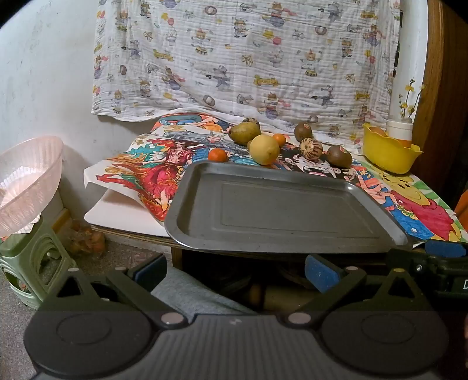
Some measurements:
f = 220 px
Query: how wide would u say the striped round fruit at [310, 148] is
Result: around 2.2 inches
